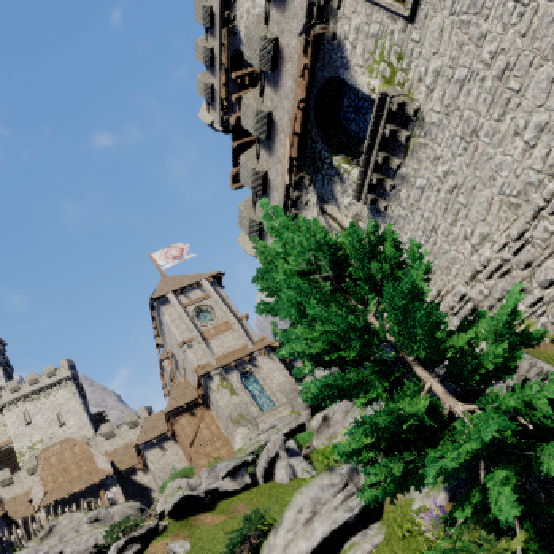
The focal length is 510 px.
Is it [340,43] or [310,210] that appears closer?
[340,43]

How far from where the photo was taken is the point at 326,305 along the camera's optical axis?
30.1ft

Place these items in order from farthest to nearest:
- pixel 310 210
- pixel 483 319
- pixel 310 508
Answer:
pixel 310 210
pixel 310 508
pixel 483 319

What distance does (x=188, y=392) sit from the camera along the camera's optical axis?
40.6 meters

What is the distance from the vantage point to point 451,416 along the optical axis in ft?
27.7

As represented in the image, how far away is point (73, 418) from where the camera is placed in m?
61.6

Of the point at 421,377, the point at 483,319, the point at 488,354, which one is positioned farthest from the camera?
the point at 483,319

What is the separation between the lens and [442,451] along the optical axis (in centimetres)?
739

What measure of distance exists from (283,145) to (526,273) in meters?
12.0

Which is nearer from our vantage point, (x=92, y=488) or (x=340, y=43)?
(x=340, y=43)

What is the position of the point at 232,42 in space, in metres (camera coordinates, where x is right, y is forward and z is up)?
(-3.28, 35.42, 15.41)

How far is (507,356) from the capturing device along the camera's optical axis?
795 cm

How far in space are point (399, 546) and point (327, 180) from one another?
15.0m

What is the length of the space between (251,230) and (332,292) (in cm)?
1864

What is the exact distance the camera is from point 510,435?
796 cm

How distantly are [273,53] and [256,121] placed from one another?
10.2 feet

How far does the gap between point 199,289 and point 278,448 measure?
21.2m

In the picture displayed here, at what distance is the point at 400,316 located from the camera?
7.78 meters

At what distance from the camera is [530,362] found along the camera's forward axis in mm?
11739

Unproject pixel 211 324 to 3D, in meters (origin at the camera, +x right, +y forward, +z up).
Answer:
(-5.61, 41.76, -4.08)

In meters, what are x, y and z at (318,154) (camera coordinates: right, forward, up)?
(1.50, 22.21, 4.94)

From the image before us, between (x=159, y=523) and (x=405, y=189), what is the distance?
1790 cm

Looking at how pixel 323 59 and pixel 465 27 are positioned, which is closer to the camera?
pixel 465 27
